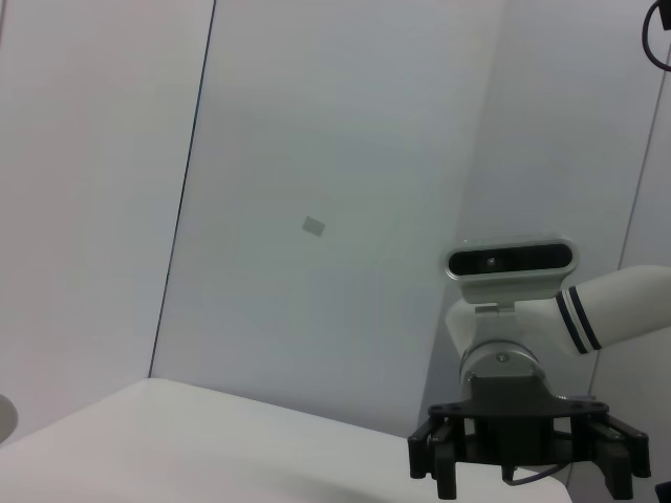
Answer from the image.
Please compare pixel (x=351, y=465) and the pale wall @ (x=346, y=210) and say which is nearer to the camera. pixel (x=351, y=465)
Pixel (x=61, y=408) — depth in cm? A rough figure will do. 67
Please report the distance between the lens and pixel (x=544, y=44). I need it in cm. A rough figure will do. 77
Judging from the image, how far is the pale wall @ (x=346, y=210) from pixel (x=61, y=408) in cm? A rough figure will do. 39
